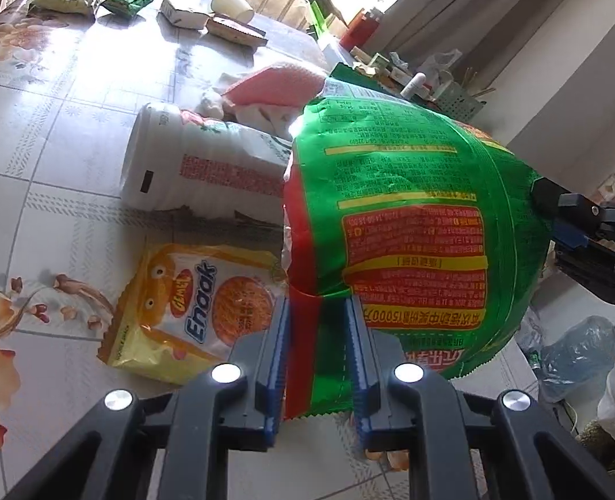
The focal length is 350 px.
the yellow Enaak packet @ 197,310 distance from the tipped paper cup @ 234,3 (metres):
0.692
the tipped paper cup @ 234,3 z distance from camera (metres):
0.596
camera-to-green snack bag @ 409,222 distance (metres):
0.131
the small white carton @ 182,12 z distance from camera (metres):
0.373
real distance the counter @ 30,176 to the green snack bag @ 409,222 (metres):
0.216
